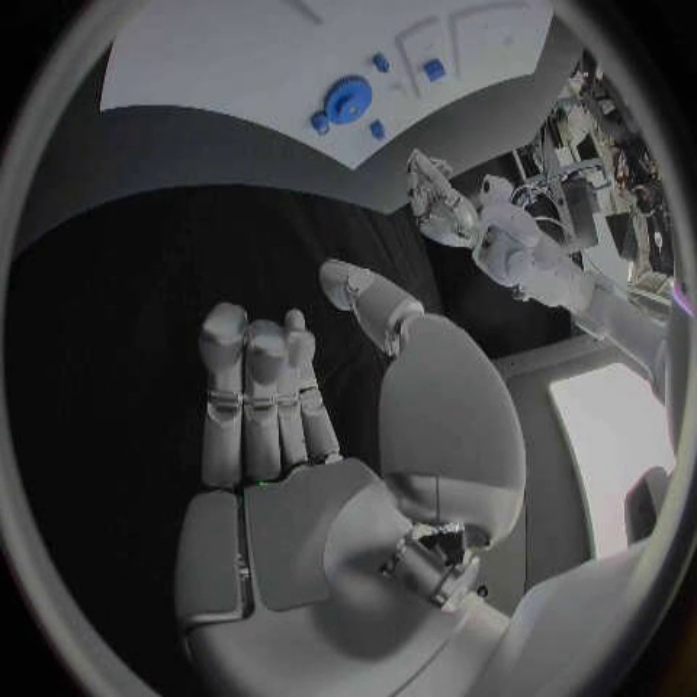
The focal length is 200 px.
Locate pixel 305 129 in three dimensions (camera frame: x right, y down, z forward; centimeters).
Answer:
(-4.8, -22.8, 19.4)

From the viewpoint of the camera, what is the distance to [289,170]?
0.880ft

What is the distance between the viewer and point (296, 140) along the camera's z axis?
0.21 metres

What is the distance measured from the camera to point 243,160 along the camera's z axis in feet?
0.65

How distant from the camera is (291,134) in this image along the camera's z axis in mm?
190

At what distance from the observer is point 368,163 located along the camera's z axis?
1.110 ft

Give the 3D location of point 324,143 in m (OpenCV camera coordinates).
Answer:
(-0.027, -0.246, 0.233)

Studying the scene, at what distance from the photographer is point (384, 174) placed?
1.343ft

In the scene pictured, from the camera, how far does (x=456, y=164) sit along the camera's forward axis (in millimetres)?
451

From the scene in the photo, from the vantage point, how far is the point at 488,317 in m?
2.49

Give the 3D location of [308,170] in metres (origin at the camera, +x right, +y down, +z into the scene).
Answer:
(-0.060, -0.250, 0.291)

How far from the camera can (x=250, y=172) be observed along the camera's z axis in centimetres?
22.5
